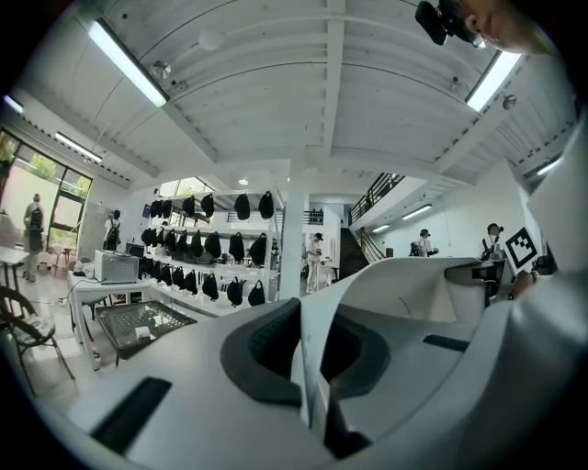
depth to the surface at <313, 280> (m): 3.62
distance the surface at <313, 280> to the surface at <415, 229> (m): 3.66
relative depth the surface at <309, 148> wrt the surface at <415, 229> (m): -1.76
